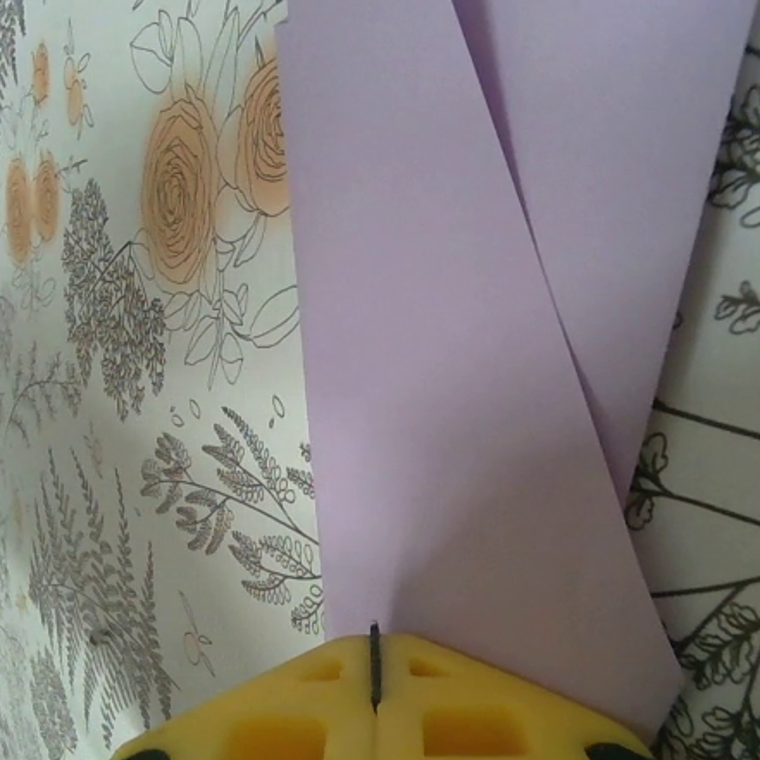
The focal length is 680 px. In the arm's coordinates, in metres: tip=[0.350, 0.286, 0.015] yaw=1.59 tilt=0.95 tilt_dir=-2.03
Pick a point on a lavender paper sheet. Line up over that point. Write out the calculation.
Lavender paper sheet: pixel (473, 526)
Where the gripper would land: (407, 658)
Offset right in the picture ≈ 0.014 m
Offset up in the picture ≈ 0.023 m
Picture right, in the arm's axes = (cos(yaw), sin(yaw)) = (cos(1.59), sin(1.59)) = (-0.019, 1.000)
Picture up, in the arm's axes = (-sin(yaw), cos(yaw)) = (-1.000, -0.019)
Move = offset right × picture right + offset up × picture up = 0.014 × (-0.019, 1.000) + 0.023 × (-1.000, -0.019) = (-0.023, 0.014) m
New position = tip + move = (0.350, 0.286) + (-0.023, 0.014) = (0.327, 0.300) m
Distance to move = √((-0.023)² + 0.014²) = 0.027 m
Lined up before the move (within 0.02 m)? 0.027 ≥ 0.02, so no
